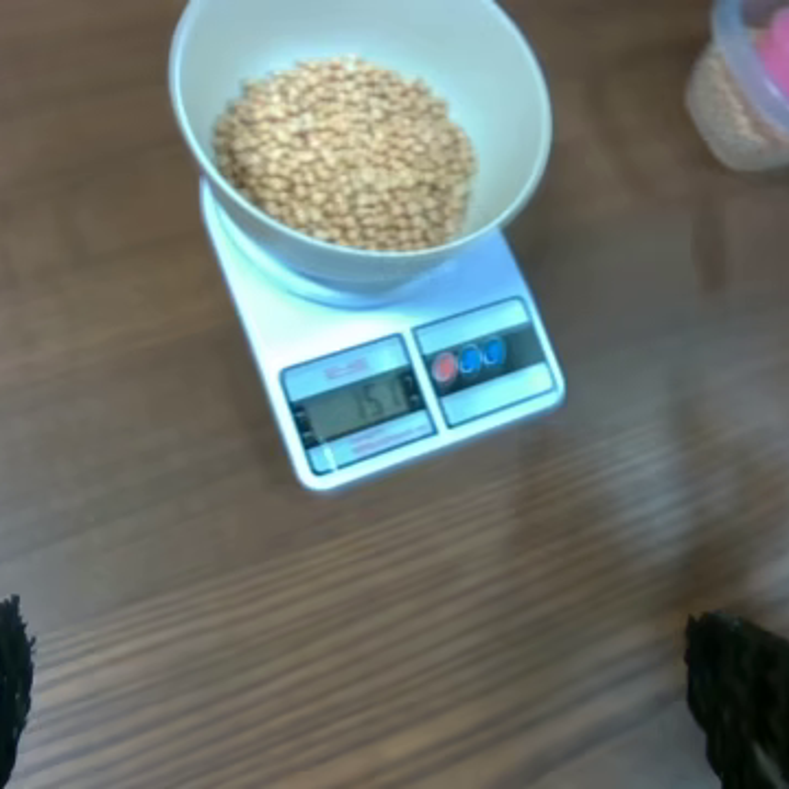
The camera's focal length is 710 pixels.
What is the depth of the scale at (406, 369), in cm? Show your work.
Real size ≈ 15.1 cm
Edge pixels: (250, 343), (510, 250)
Apparent size = √((510 − 250)² + (343 − 250)²) = 276 px
Depth = focal length × real size / apparent size = 710 × 15.1 / 276 = 38.8 cm
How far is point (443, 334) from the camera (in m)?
0.37
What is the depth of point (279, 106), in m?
0.35
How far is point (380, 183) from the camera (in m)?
0.34
